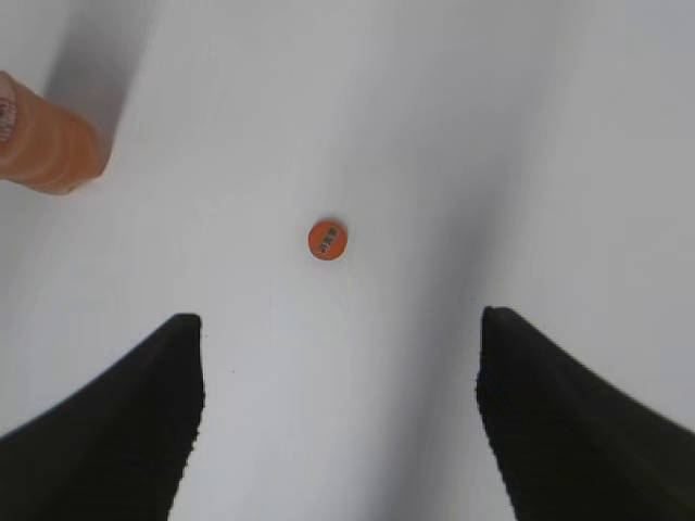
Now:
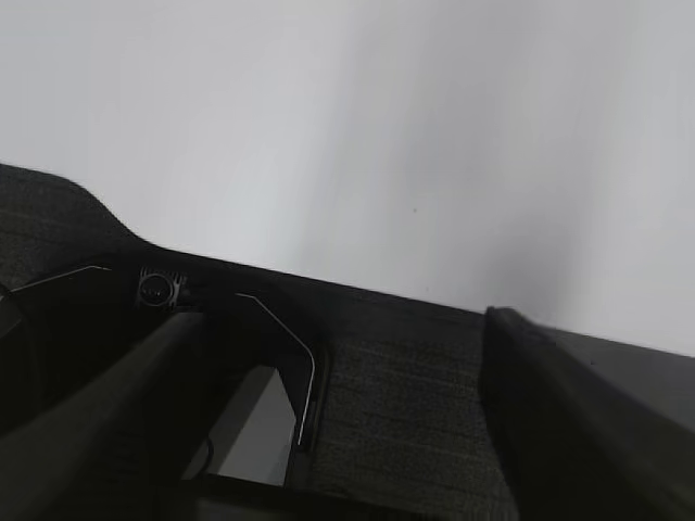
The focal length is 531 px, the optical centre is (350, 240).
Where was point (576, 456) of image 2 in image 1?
on the gripper
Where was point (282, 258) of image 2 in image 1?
out of view
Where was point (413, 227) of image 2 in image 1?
out of view
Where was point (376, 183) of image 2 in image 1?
out of view
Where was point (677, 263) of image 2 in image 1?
out of view
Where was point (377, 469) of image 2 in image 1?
out of view
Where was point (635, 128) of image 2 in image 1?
out of view
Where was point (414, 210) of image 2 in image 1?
out of view
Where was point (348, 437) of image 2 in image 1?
out of view
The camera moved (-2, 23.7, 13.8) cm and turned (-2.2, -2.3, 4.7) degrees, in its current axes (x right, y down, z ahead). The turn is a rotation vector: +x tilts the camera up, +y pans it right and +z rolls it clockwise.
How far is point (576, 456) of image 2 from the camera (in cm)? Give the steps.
Same point in image 1: it moves with the camera, so can't triangulate
Estimated depth ≈ 7.8 cm
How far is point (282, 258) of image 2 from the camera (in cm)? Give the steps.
Same point in image 1: out of view, so can't triangulate
Estimated depth ≈ 25.0 cm
